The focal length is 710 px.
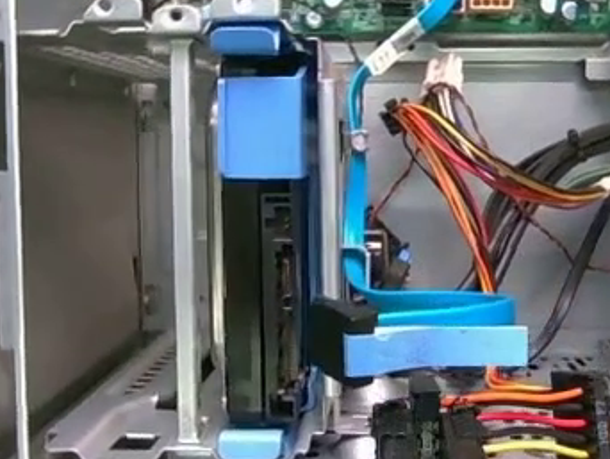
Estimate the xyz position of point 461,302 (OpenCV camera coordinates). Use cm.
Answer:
(4.9, 2.3, 22.1)

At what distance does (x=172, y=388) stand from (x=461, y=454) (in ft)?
0.45

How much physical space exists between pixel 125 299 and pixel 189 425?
13.6cm

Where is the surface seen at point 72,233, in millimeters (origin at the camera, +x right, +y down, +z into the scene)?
(-85, 1, 271)

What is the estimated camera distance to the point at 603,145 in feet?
0.86

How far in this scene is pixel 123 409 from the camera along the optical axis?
231mm

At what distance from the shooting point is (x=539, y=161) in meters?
0.28

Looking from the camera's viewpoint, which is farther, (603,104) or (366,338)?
(603,104)

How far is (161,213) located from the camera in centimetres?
35.2

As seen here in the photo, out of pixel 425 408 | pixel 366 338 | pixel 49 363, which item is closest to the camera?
pixel 366 338

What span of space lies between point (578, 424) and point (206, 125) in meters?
0.12

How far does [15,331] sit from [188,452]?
55 millimetres

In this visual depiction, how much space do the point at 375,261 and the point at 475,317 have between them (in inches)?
4.62

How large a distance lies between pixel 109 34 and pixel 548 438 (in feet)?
0.53

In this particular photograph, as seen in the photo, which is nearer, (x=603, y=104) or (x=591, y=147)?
(x=591, y=147)

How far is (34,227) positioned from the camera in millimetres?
240

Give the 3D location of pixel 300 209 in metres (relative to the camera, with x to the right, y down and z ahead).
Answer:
(-0.001, -0.005, 0.192)

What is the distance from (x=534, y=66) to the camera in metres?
0.32

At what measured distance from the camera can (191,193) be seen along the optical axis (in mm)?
194

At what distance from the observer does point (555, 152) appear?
0.903 ft

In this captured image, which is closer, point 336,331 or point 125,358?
point 336,331

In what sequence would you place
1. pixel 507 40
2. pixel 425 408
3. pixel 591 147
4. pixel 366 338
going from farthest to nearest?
pixel 507 40 → pixel 591 147 → pixel 425 408 → pixel 366 338

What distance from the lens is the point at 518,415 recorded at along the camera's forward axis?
17.4 cm
